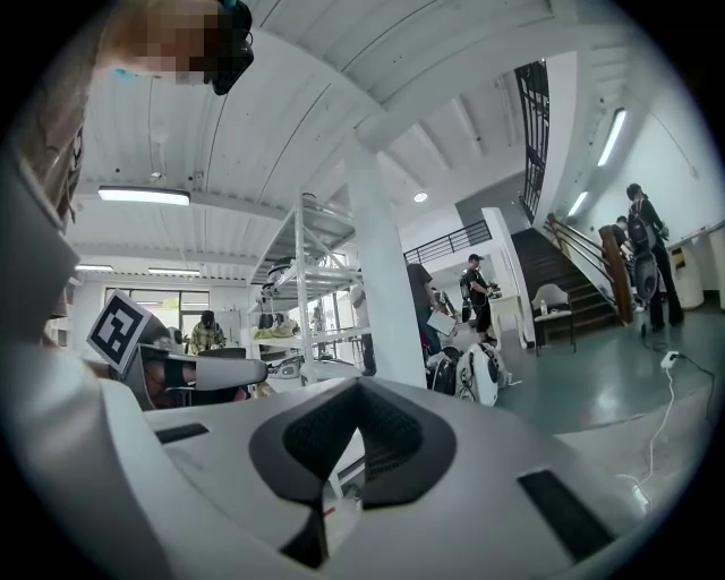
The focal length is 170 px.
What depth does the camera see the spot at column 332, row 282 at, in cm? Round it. 136 cm.
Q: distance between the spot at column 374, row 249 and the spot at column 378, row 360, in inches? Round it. 27 in.
